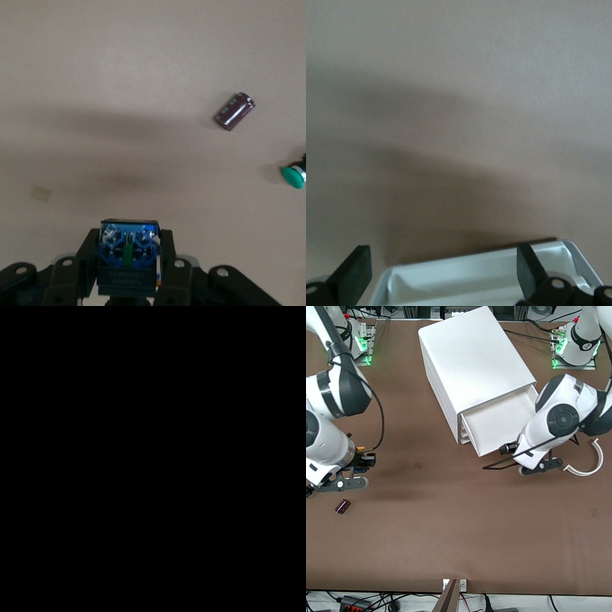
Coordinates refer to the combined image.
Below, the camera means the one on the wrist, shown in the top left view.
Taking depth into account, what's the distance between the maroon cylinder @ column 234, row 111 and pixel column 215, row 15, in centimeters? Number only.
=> 13.5
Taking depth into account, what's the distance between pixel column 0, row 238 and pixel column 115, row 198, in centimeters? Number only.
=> 20.3
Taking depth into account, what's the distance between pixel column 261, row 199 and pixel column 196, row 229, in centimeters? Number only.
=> 11.8
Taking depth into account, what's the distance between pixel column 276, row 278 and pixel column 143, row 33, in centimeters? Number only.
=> 47.1
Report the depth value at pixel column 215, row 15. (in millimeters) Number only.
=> 339
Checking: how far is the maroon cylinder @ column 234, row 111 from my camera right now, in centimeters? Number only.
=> 34.7
